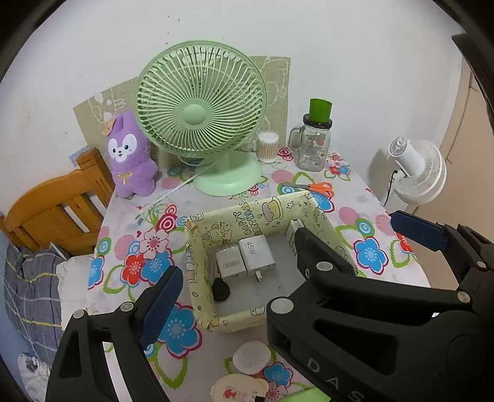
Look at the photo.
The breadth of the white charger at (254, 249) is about five centimetres.
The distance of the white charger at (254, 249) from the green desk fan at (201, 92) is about twenty-four centimetres.
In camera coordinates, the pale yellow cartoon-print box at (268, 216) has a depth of twenty-nine centimetres.
